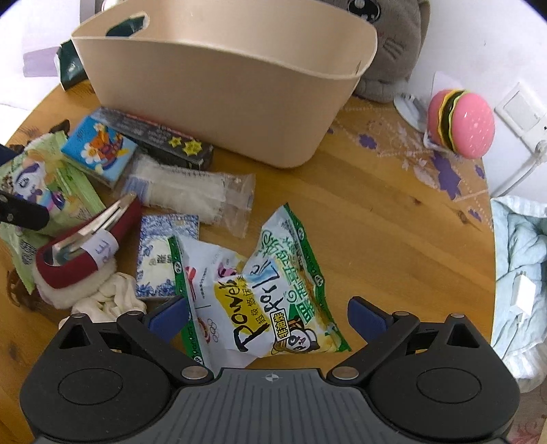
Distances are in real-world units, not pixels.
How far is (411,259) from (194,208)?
203 millimetres

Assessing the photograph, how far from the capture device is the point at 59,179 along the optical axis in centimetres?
14.8

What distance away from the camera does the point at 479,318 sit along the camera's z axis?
0.690 feet

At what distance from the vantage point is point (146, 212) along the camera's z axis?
194mm

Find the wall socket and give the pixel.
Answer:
(523, 116)

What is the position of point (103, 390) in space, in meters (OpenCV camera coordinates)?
(-0.038, 0.036, 0.042)

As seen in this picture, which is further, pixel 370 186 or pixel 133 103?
pixel 370 186

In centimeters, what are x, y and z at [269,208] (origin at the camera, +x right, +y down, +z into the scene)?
(0.0, -2.3, 21.7)

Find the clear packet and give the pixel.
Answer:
(191, 191)

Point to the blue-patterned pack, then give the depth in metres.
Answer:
(161,260), 0.168 metres

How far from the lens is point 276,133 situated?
0.592 feet

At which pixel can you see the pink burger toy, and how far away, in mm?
(462,125), 207 mm

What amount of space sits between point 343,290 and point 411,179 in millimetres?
159

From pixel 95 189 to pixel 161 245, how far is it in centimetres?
9.3

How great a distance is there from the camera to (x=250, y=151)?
0.684 ft

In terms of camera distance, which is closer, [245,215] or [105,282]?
[105,282]

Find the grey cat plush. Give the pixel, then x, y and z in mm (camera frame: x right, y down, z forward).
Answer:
(393, 44), at (156, -239, 229)

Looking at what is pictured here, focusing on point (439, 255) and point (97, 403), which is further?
point (439, 255)

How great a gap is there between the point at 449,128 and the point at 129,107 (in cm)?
33.1

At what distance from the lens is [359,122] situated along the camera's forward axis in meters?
0.28

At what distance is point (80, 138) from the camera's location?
163 mm

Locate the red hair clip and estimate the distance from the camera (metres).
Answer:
(85, 253), 0.137 metres

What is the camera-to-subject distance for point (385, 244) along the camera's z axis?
22.5cm
